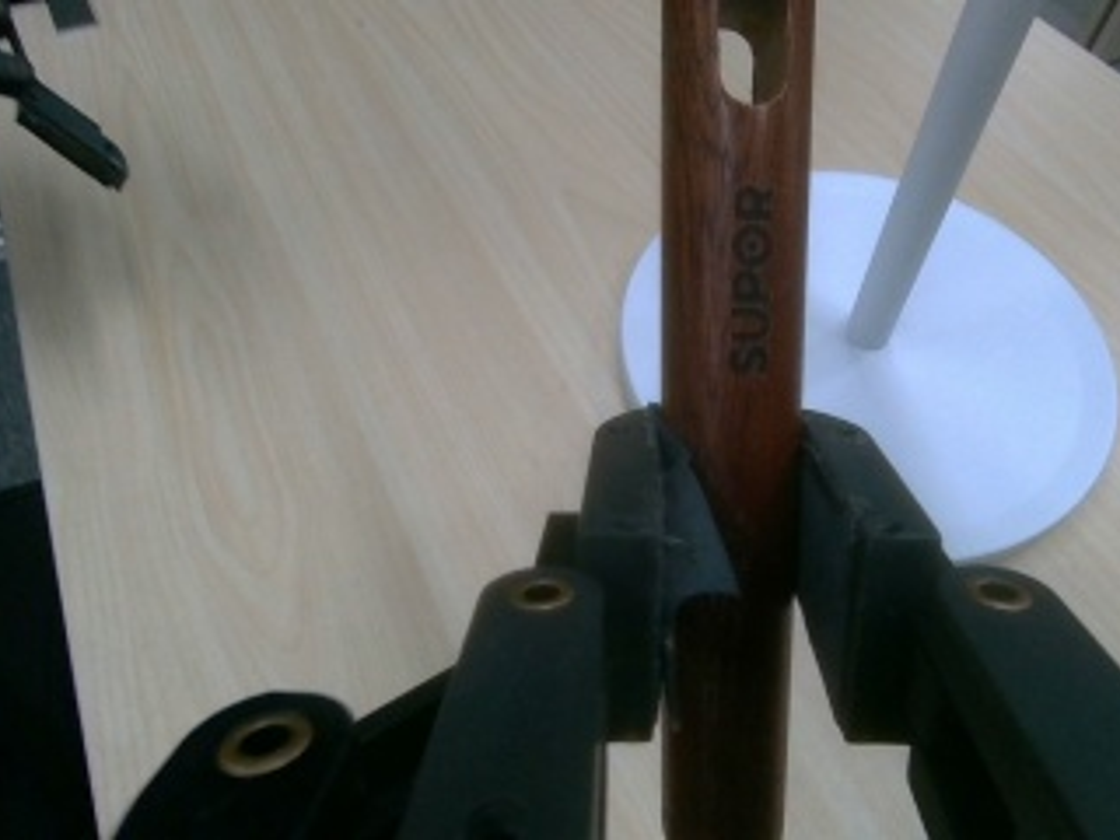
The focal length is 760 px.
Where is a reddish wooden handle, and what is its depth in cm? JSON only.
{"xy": [733, 141], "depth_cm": 8.4}
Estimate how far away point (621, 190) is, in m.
0.379
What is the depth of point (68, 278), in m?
0.332
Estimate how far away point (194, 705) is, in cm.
23.9
